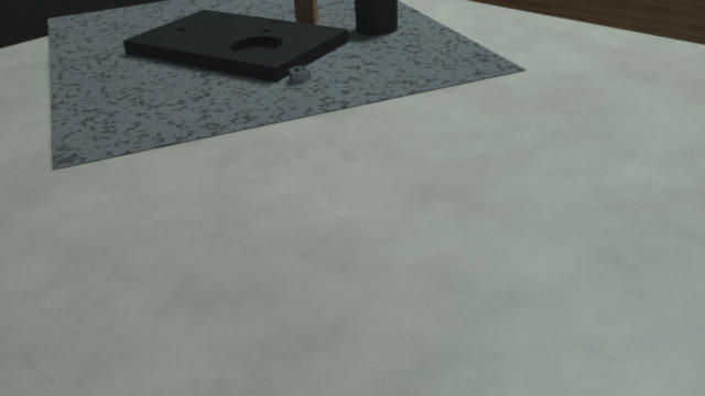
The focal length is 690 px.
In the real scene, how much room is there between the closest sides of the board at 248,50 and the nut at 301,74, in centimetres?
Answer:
Approximately 0.6 cm
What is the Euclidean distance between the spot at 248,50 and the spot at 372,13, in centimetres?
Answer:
Approximately 12.2 cm
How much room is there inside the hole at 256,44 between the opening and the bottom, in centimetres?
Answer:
Approximately 0.9 cm
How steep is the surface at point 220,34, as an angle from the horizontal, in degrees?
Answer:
Approximately 0°
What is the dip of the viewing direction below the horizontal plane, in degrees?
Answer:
Approximately 31°
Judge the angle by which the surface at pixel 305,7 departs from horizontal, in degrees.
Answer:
Approximately 90°
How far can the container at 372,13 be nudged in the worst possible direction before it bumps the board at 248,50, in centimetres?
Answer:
Approximately 2.5 cm
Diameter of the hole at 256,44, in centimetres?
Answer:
Approximately 4.7 cm
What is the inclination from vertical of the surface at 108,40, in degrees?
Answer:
Approximately 90°
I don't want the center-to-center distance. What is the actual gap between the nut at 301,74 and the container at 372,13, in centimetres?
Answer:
Approximately 11.3 cm
